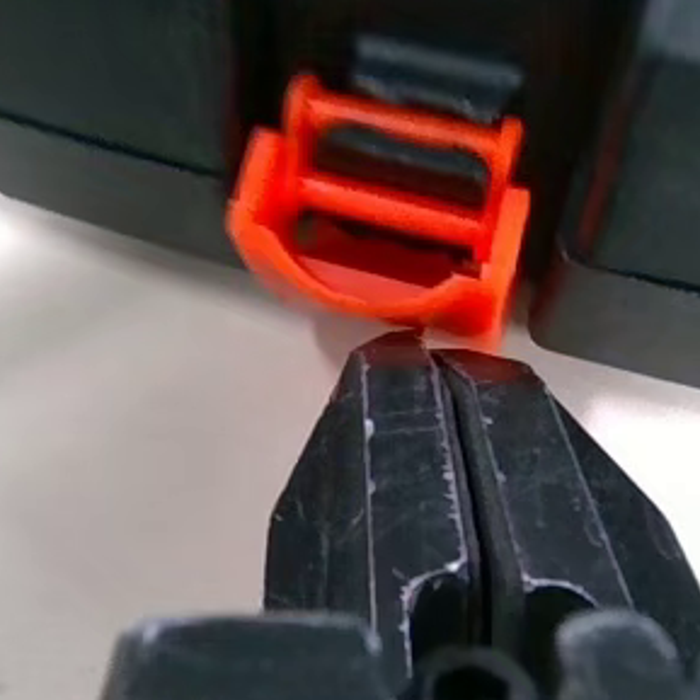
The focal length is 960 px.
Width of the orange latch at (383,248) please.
25 millimetres.
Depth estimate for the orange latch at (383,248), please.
92 millimetres.
